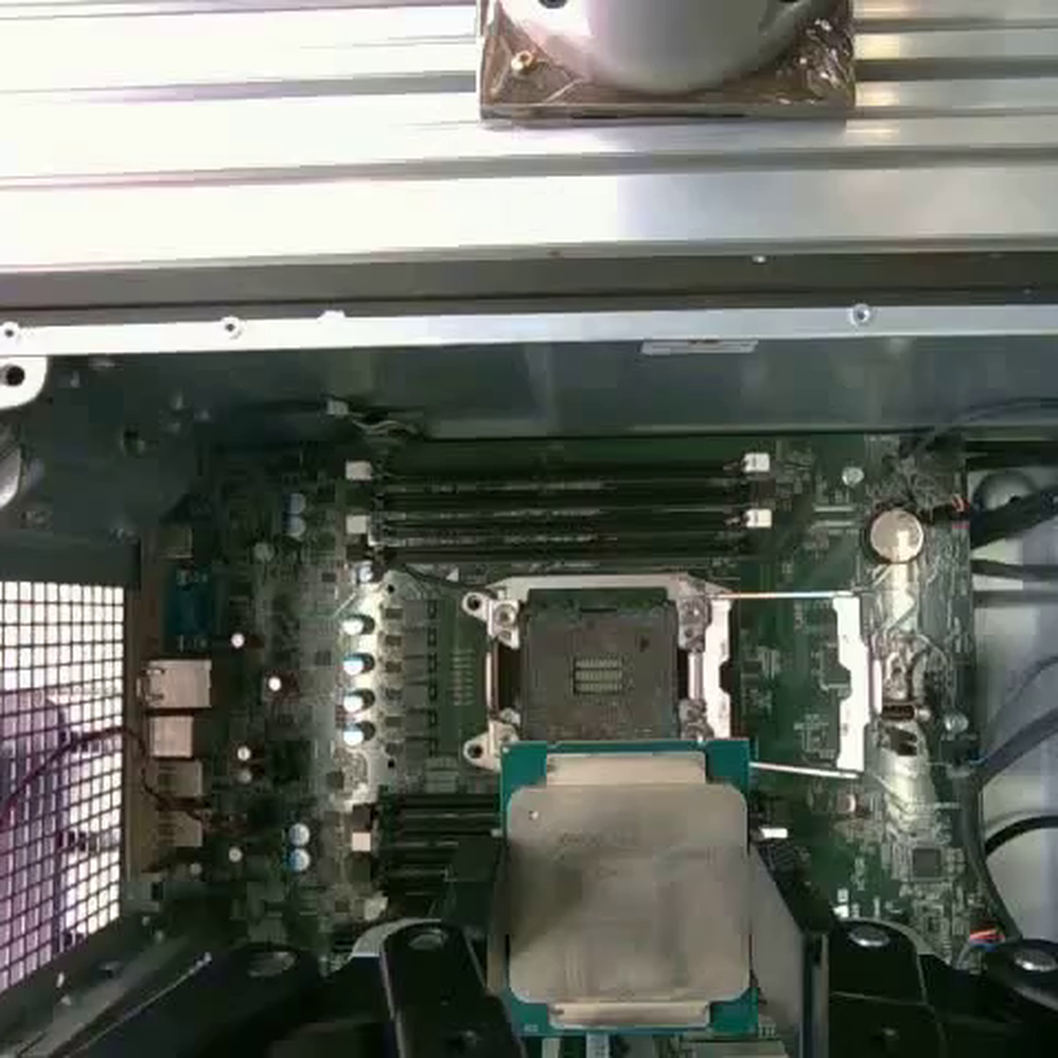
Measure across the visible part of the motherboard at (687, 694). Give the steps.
Real size ≈ 28.1 cm
Endpoints: (211, 698), (969, 693)
Size in the image = √((969 - 211)² + (698 - 693)²) = 758 px
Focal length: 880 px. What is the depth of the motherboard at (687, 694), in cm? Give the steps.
Distance = focal length × real size / size in the image = 880 × 28.1 / 758 = 32.6 cm
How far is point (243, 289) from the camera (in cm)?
19.2
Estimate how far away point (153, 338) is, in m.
0.192
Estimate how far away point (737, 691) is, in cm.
33.0
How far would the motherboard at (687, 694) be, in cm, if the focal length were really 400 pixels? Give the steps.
Distance = focal length × real size / size in the image = 400 × 28.1 / 758 = 14.8 cm
